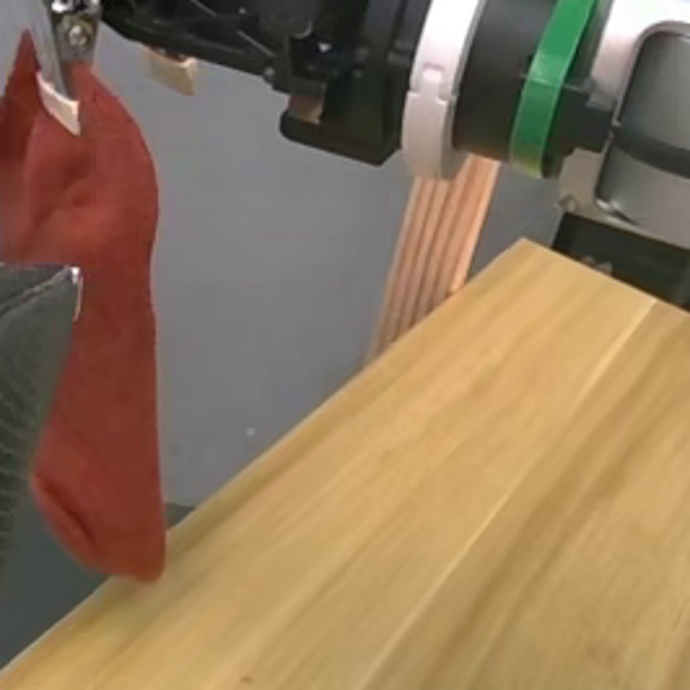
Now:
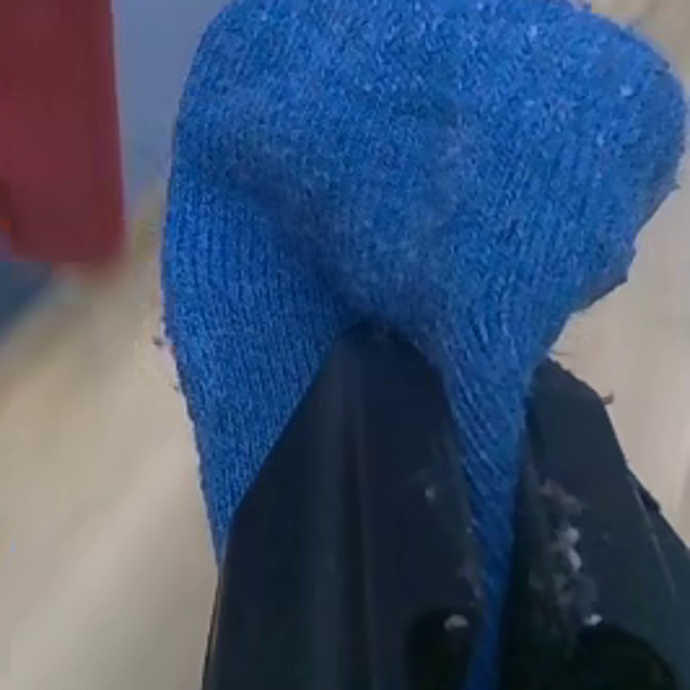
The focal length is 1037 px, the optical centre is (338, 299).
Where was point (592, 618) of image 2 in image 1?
on the gripper
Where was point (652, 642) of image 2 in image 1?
on the gripper
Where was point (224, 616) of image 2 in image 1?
on the gripper
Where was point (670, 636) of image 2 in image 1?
on the gripper
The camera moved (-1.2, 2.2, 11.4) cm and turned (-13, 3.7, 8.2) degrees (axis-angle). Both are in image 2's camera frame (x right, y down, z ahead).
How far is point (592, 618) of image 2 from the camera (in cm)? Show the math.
Match in image 1: it moves with the camera, so can't triangulate
Estimated depth ≈ 6.2 cm
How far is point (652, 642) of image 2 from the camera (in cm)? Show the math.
Match in image 1: it moves with the camera, so can't triangulate
Estimated depth ≈ 6.1 cm
